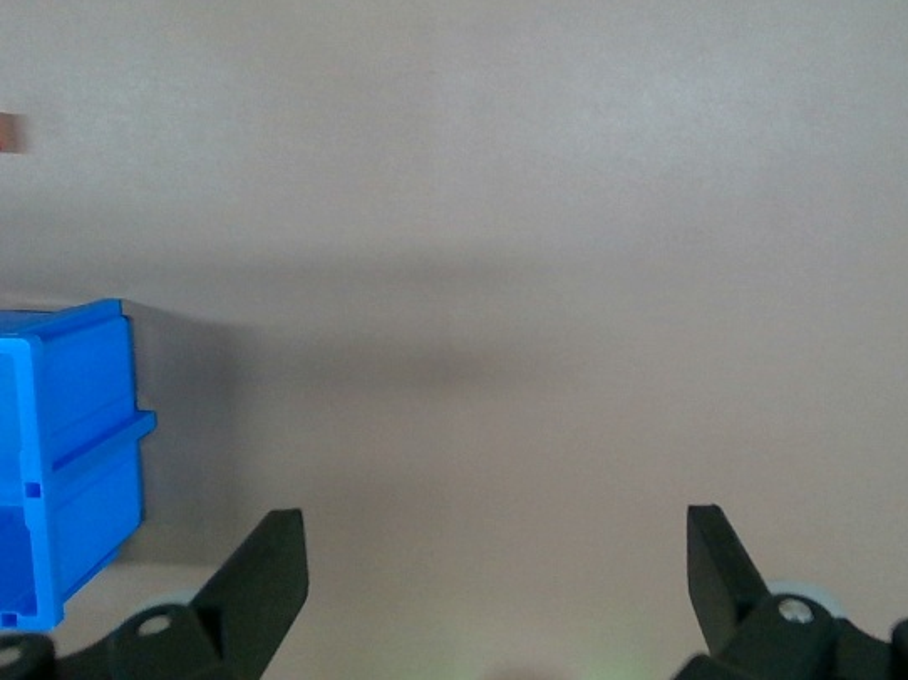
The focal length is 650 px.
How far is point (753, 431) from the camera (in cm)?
64.4
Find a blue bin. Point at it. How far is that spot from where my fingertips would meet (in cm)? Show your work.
Where the fingertips would meet: at (497, 516), depth ≈ 16.4 cm
Blue bin: at (72, 421), depth ≈ 55.2 cm
Ahead = object depth - fingertip depth = 55.2 - 16.4 = 38.8 cm
Right of the fingertips ≈ -39.1 cm
Down from the fingertips ≈ 6.1 cm
Straight-line distance = sqrt(ahead^2 + right^2 + down^2) = sqrt(38.8^2 + (-39.1)^2 + 6.1^2) = 55.4 cm
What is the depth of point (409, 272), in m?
0.62
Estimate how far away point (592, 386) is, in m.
0.64
